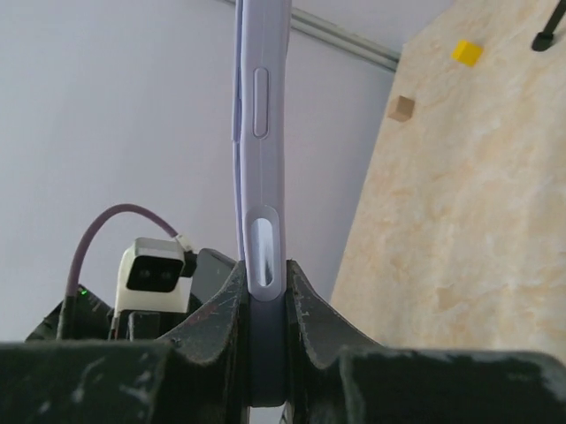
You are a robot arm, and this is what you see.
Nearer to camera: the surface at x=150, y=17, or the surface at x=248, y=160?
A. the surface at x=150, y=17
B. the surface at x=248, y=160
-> B.
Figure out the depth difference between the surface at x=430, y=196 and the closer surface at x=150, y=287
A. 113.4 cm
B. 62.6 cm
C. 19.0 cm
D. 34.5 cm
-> C.
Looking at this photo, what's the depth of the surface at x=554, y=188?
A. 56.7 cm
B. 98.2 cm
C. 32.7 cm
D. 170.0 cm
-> C.
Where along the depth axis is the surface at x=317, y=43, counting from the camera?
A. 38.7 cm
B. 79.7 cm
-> B.
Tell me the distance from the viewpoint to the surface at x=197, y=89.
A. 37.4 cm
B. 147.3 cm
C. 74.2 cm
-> C.
